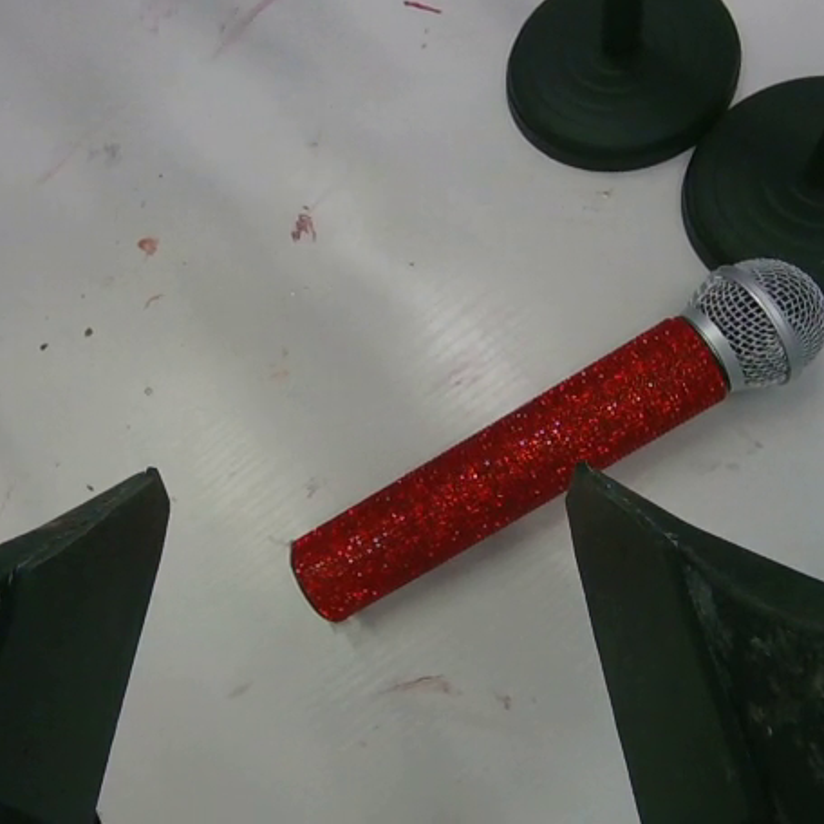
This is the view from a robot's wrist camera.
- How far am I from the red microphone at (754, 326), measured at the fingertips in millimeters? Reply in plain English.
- Something like 179 millimetres.
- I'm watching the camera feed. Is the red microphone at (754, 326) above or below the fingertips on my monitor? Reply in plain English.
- The red microphone at (754, 326) appears above the fingertips in the picture.
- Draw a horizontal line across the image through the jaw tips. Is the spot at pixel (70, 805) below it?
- Yes.
